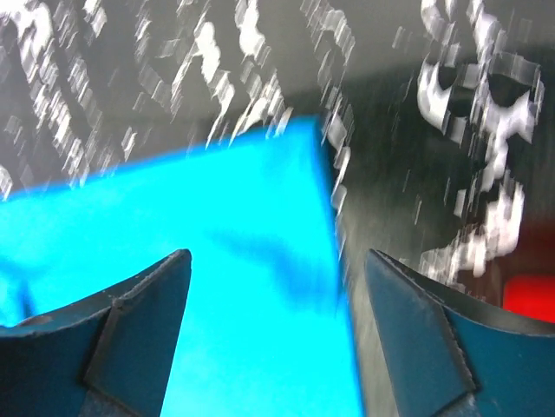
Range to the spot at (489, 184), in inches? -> Maybe 6.9 in.
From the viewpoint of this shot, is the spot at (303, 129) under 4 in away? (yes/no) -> no
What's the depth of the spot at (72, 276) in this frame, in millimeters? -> The camera is 353 mm from the spot at (72, 276).
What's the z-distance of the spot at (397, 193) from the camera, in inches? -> Looks like 7.8 in.
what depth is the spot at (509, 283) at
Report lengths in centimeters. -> About 18.3 cm.
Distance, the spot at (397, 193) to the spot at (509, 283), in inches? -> Approximately 3.0 in.
